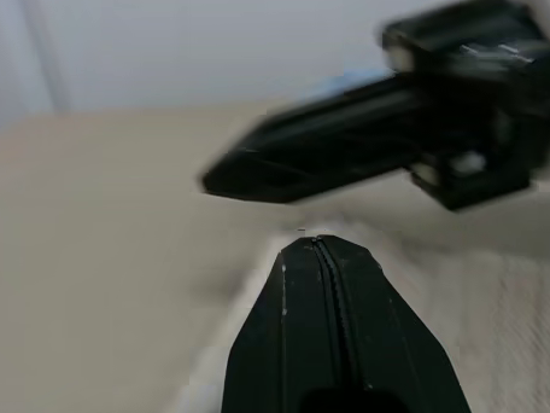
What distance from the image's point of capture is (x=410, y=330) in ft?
0.223

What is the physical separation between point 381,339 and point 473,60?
0.091 meters

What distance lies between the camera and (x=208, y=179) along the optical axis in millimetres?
152

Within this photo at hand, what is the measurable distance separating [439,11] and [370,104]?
3.3 cm

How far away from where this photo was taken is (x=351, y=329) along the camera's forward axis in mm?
66

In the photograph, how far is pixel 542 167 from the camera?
0.142 m

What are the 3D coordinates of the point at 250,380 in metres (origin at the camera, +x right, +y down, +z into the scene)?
(-0.003, 0.023, 0.062)

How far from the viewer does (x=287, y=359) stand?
6.2cm

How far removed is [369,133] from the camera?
0.143 m

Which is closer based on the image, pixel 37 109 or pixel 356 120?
pixel 356 120

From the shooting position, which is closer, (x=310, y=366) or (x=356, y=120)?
(x=310, y=366)

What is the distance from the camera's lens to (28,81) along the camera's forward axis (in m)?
0.792

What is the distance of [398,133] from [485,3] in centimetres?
4.2

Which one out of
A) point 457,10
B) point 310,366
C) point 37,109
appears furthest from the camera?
point 37,109

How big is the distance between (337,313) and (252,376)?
0.60 inches

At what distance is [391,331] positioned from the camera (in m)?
0.066

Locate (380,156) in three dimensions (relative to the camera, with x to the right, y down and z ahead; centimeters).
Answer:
(3.3, -1.6, 14.8)

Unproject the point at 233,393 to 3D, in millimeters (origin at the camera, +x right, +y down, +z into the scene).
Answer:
(-5, 24, 61)

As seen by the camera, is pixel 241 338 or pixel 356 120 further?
pixel 356 120

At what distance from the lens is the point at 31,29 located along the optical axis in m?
0.759

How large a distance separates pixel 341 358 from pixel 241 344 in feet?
0.047

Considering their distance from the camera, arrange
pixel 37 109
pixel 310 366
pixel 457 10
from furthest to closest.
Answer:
pixel 37 109, pixel 457 10, pixel 310 366

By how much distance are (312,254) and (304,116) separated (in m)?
0.073
